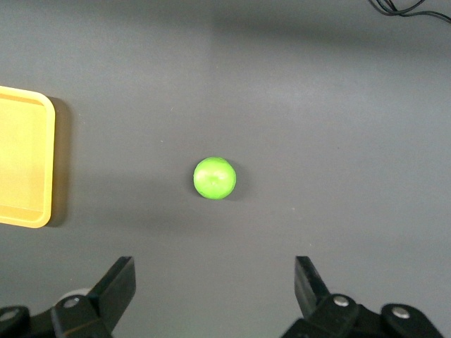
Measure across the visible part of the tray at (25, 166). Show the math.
Actual size: about 26.3 cm
Opposite edges: (27, 91), (27, 227)
Apparent size = 227 - 91 = 136 px
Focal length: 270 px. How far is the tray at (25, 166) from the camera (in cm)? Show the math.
Distance from the camera = focal length * actual size / apparent size = 270 * 26.3 / 136 = 52.2 cm
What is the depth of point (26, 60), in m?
0.503
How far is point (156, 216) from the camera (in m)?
0.552
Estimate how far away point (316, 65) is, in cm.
49.1
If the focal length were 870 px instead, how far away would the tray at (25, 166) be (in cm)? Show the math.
Distance from the camera = focal length * actual size / apparent size = 870 * 26.3 / 136 = 168.2 cm
